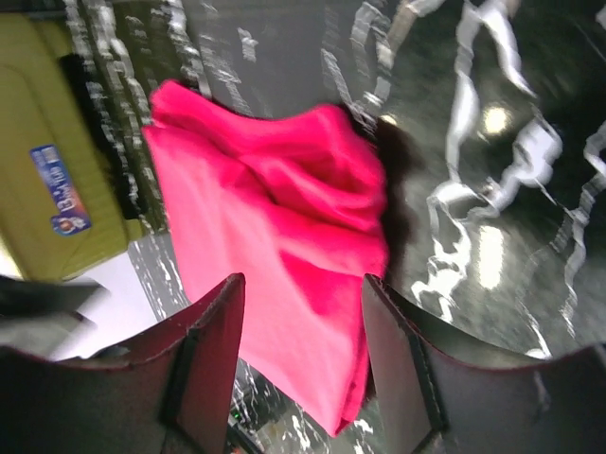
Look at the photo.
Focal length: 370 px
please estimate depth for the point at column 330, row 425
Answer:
I'd say 26.7 centimetres.
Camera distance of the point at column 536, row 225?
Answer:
Estimated at 13.1 centimetres.
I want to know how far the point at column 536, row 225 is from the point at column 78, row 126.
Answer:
Roughly 55.0 centimetres in a straight line.
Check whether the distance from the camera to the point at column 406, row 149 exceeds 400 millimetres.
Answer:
No
